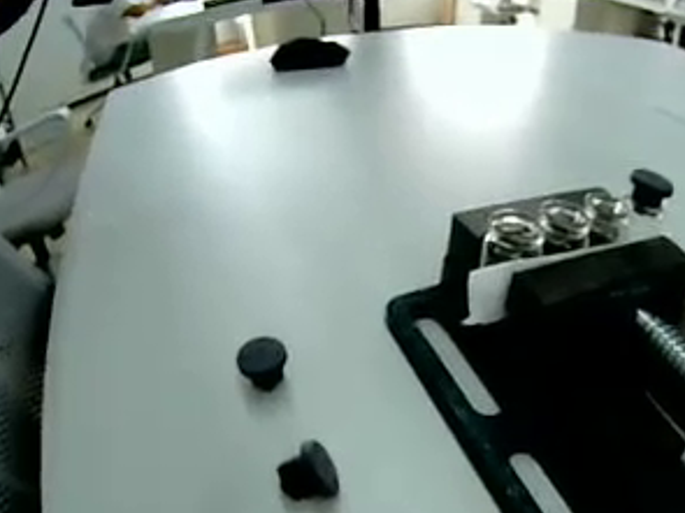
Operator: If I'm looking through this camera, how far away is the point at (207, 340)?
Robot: 0.204 meters
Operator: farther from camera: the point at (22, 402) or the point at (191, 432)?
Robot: the point at (22, 402)
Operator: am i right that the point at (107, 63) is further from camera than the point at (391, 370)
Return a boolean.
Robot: true
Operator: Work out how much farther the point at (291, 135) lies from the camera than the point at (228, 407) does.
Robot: 0.213 meters
